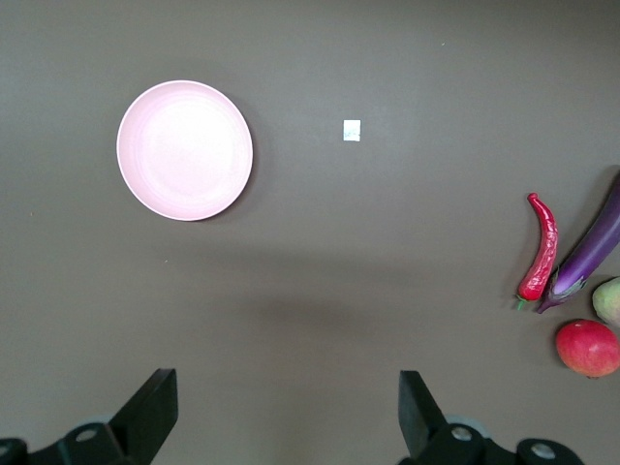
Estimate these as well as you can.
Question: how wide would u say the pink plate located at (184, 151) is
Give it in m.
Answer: 0.201m

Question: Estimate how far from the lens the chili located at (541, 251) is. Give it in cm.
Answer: 55.1cm

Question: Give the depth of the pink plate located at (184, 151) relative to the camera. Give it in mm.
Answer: 561mm

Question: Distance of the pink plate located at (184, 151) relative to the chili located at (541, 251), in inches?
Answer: 21.7in

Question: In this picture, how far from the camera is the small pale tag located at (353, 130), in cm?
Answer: 55.2cm

